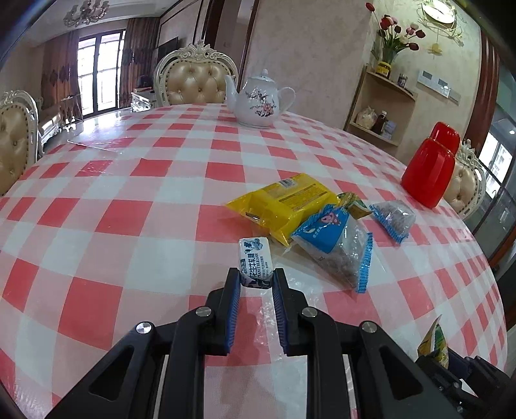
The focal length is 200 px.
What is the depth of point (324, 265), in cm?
17.5
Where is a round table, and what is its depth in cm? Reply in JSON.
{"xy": [128, 180], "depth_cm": 22.3}
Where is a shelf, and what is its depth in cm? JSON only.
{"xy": [383, 106], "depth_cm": 87.3}
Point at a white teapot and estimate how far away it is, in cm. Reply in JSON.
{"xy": [258, 100], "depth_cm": 42.5}
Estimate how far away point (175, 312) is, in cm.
12.4
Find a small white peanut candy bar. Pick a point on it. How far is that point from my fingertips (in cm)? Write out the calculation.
Where the fingertips would meet: at (254, 274), depth: about 13.1 cm
Small white peanut candy bar: at (255, 261), depth: about 12.0 cm
Forward = object depth - fingertip depth = 12.0 - 13.1 = -1.1 cm
Right of the fingertips: about 0.0 cm
Down from the fingertips: about -1.1 cm
Distance = sqrt(forward^2 + right^2 + down^2) = sqrt((-1.1)^2 + 0.0^2 + (-1.1)^2) = 1.6 cm
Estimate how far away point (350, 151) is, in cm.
51.9
